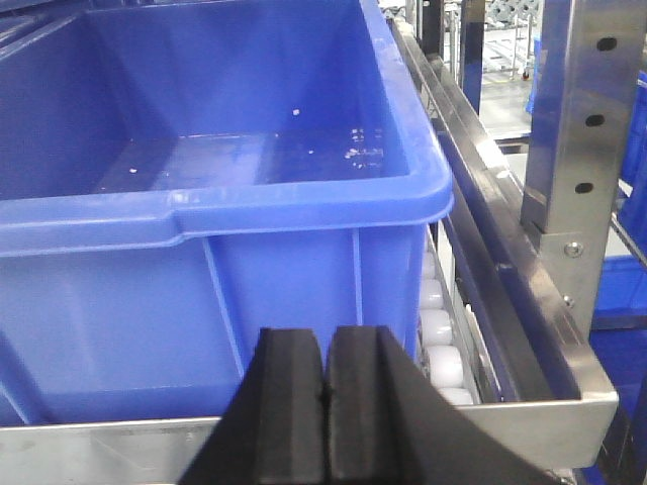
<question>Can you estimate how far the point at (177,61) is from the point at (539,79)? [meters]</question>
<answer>0.435 m</answer>
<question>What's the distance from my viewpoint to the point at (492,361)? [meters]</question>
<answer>It's 0.378 m away.</answer>
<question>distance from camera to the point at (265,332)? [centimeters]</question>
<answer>Looks like 11.1 cm.</answer>
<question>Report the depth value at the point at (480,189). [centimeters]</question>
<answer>It's about 48.6 cm away.</answer>
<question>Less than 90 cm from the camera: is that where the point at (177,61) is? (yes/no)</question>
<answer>Yes</answer>
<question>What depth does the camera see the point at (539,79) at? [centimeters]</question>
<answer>Its depth is about 38.2 cm.</answer>
